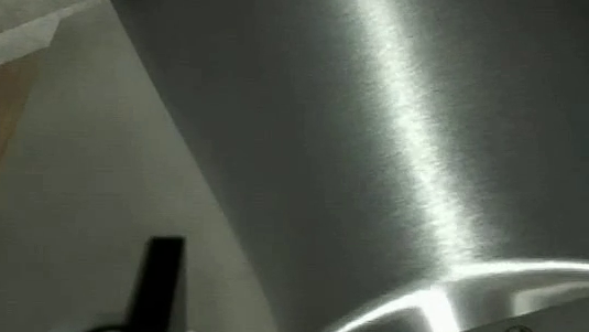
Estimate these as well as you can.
Prompt: How much distance separates the camera from the spot at (x=140, y=258)? Use centimetres. Roughly is fine. Leave out the unit.
Response: 45

Prompt: Judging from the image, how far is the spot at (x=351, y=42) from the spot at (x=160, y=145)? Use centimetres. Roughly is fine. Leave out the unit.
Response: 16

Prompt: The spot at (x=351, y=42): how much farther than the spot at (x=428, y=89)? Use centimetres. Roughly is fine. Leave out the unit.
Response: 9

Prompt: Estimate how far the spot at (x=140, y=258) lies from the spot at (x=554, y=215) in the physical scene. Use centimetres. Roughly is fine. Leave out the unit.
Response: 22

Prompt: farther from camera: the spot at (x=556, y=129) or the spot at (x=160, y=145)?
Response: spot at (x=160, y=145)

Prompt: 100 centimetres: is the spot at (x=178, y=88) farther than that from the camera? Reply YES or NO.
Response: NO.

Prompt: What is the depth value of the spot at (x=554, y=215)? Use centimetres. Roughly is fine. Leave out the unit.
Response: 38

Prompt: Report the point-to-point distance between the spot at (x=178, y=88) and the spot at (x=428, y=89). Use centimetres. Roughly is fine. Leave out the unit.
Response: 21

